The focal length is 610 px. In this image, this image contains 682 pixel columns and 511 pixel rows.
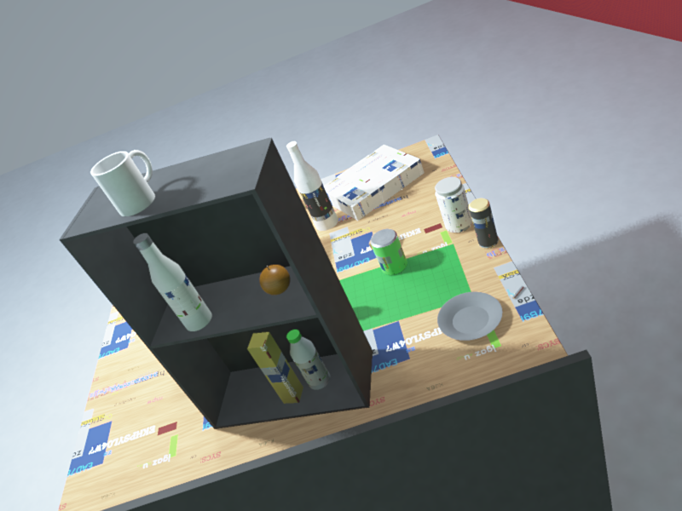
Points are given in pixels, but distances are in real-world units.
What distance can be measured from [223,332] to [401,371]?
0.425 meters

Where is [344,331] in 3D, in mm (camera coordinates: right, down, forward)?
(8, 162, 1283)

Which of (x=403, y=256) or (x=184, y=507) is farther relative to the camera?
(x=403, y=256)

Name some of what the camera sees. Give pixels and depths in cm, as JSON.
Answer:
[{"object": "plate", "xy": [469, 316], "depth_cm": 143.7}, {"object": "bottle", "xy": [312, 191], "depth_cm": 182.4}, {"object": "jar", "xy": [453, 204], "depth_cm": 161.9}]

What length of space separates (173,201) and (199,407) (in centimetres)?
56.6

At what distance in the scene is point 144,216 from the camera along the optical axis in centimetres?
104.1

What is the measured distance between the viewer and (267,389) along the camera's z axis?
147.7 centimetres

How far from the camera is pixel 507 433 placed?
122.8 centimetres

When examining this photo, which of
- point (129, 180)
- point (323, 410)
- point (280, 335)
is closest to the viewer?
point (129, 180)

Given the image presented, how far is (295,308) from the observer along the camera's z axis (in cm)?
119.6

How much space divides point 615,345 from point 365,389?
131.0 cm

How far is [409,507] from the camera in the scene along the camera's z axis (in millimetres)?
1346

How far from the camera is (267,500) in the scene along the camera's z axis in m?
1.260

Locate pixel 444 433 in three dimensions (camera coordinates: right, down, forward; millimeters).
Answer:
(206, 354, 1201)

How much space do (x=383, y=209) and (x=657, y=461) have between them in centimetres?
115.3

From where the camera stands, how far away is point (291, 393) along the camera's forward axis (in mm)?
1389

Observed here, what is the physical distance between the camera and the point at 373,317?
1551 millimetres
